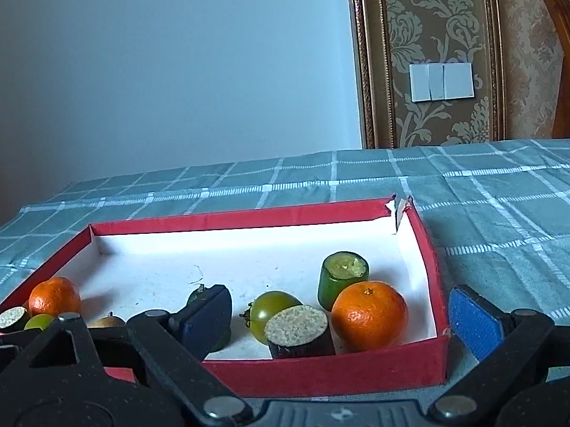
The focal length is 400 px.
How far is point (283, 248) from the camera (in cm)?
34.4
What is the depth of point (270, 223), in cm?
35.4
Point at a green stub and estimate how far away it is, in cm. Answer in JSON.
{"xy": [343, 277], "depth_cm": 24.8}
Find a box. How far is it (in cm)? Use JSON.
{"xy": [329, 375], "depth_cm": 17.7}
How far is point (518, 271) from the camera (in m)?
0.279
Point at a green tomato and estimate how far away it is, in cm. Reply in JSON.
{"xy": [274, 309], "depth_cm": 21.8}
